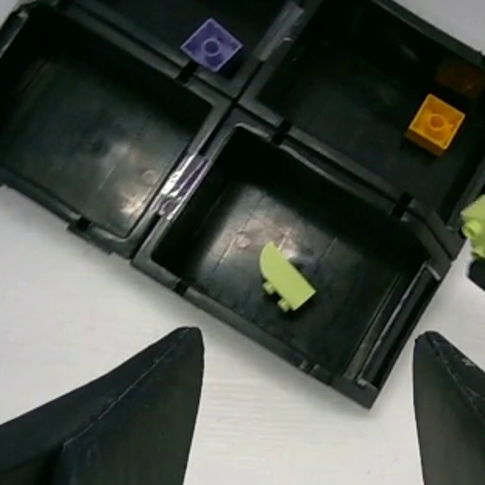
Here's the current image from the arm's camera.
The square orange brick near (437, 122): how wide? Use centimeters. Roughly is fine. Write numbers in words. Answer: Three centimetres.
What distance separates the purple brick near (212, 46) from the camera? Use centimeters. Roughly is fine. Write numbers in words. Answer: Forty-five centimetres.
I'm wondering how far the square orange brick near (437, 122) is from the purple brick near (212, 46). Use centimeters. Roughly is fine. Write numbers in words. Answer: Eighteen centimetres.
